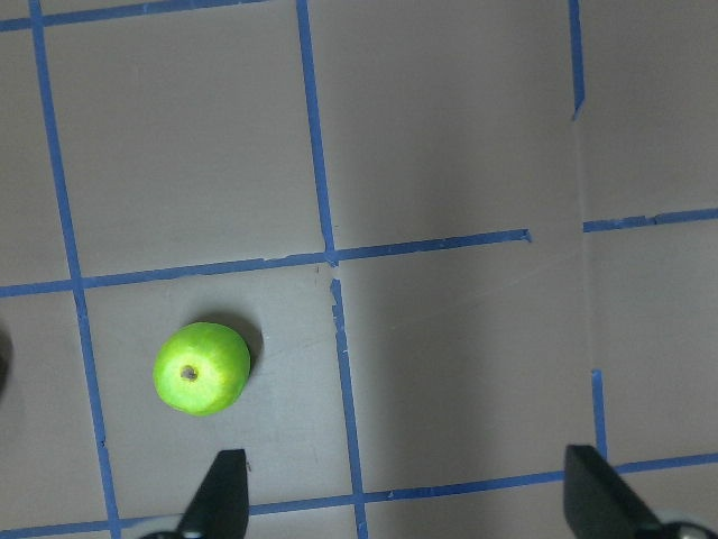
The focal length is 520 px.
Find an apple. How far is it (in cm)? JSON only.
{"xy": [200, 373], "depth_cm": 42.7}
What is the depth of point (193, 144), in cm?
47.4
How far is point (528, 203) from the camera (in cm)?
48.2
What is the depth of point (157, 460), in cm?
50.2
